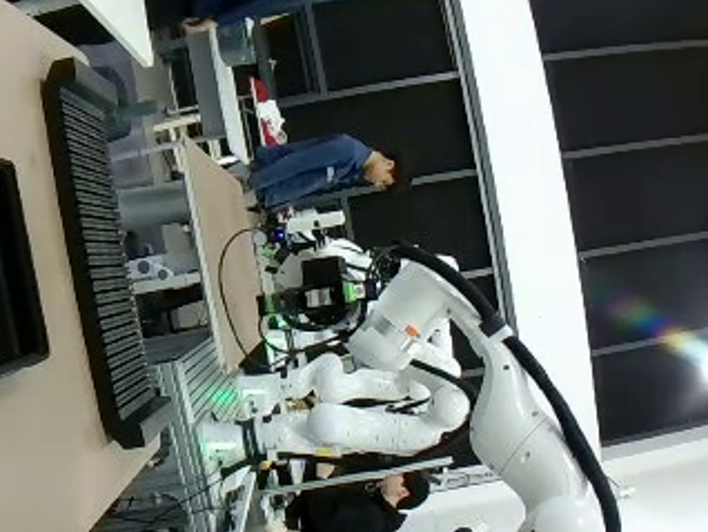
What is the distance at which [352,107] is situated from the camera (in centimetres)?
562.1

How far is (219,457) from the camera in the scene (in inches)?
79.31

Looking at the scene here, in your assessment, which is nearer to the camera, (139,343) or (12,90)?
(12,90)

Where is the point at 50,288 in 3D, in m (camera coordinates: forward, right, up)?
(0.821, -0.325, -0.019)

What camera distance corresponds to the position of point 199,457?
1.94 metres

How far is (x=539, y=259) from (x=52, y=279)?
16.077ft

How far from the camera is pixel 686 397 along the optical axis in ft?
19.18

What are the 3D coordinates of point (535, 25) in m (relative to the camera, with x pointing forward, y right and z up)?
(5.582, 1.319, 1.753)

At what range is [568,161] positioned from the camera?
5.66 m

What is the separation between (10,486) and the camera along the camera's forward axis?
62.7 cm

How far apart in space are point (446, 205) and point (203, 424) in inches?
154.24

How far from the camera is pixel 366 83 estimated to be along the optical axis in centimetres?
560.2

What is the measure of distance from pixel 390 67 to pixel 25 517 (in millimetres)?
5229

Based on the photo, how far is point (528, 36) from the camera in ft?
17.53

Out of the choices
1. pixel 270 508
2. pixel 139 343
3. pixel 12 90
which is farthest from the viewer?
pixel 270 508

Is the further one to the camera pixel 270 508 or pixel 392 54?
pixel 392 54

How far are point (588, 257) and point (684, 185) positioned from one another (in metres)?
0.94

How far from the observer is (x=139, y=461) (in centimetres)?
102.6

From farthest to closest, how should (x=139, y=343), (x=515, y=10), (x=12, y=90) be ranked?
1. (x=515, y=10)
2. (x=139, y=343)
3. (x=12, y=90)

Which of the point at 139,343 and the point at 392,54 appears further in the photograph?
the point at 392,54

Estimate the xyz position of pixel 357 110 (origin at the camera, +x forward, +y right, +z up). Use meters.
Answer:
(5.620, 0.032, 1.102)

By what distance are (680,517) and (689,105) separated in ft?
9.76

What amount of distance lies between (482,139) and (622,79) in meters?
1.22
